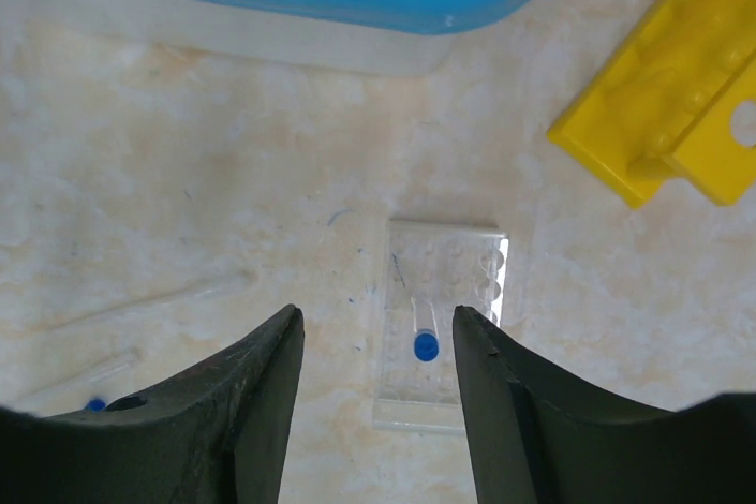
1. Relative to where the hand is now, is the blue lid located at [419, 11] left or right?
Right.
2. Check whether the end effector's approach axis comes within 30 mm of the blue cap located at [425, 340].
No.
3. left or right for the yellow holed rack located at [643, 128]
Right.
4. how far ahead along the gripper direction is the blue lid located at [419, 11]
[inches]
Approx. 2.0 in.
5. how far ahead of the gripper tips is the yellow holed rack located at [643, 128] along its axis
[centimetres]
Approx. 16.3 cm.
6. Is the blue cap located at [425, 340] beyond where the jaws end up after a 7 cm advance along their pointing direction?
No.
